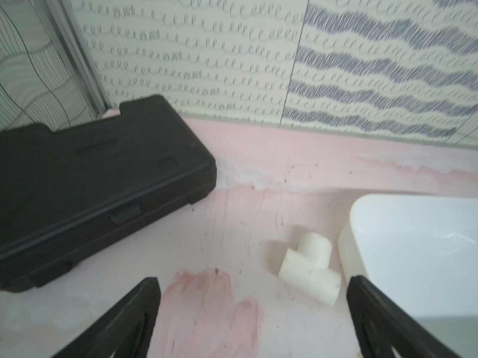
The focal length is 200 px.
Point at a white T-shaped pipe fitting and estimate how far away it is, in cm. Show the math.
Location: (309, 269)
Endpoints: (286, 253), (340, 276)
Size in the image = √((340 - 286)² + (276 - 253)²) = 59 px
Actual size ≈ 6.0 cm
Distance = focal length × actual size / size in the image = 200 × 6.0 / 59 = 20.3 cm
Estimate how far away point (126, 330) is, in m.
0.07
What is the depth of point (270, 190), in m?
0.33
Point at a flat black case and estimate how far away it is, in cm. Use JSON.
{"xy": [79, 191], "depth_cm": 22.4}
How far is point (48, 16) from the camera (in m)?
0.33
